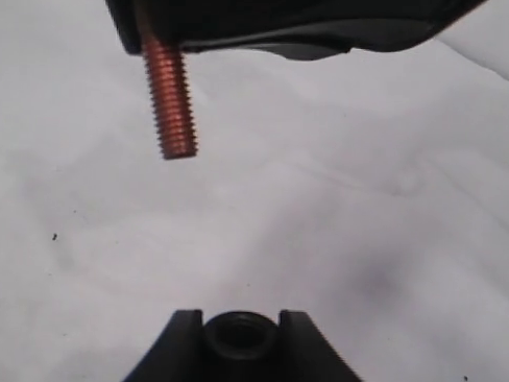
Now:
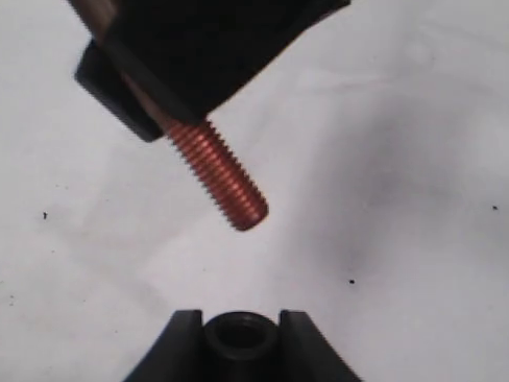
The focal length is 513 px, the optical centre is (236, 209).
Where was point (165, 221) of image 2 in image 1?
[162, 282]
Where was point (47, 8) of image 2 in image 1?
[112, 47]
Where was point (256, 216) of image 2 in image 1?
moved
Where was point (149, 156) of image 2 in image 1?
[165, 213]
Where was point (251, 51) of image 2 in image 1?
moved
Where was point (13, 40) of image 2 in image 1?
[72, 65]
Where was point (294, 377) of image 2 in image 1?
on the gripper
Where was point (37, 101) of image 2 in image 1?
[77, 129]
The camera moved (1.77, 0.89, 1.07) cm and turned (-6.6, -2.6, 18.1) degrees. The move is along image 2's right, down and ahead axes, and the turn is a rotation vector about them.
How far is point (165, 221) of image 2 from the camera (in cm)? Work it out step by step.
Same point in image 1: (162, 282)
Lens distortion: small
With the camera's turn undone = (162, 282) rotated by (6.6, 2.6, -18.1) degrees = (203, 239)
Parallax in x = 203 - 165 = 38 px
Pixels from centre = 203 - 236 = -33 px
Depth = (focal length × move right - pixels from centre × move ahead) / parallax = (513 × 1.77 - (-33) × 1.07) / 38 = (908.01 - (-35.31)) / 38 = 943.32 / 38 = 24.8 cm
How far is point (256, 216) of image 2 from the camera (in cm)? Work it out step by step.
Same point in image 1: it moved, so can't triangulate
Estimated depth ≈ 11.1 cm
